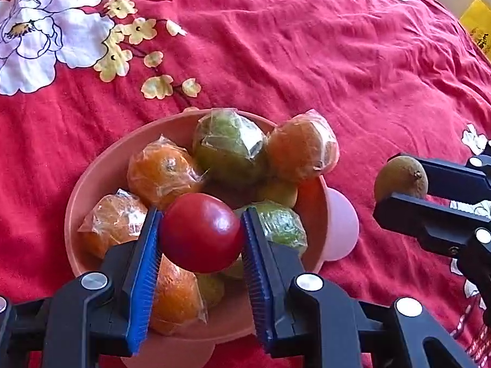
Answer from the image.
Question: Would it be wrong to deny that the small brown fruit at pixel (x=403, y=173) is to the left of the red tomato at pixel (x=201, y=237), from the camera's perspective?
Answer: no

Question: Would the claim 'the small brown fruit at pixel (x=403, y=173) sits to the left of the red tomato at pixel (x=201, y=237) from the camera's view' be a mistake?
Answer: yes

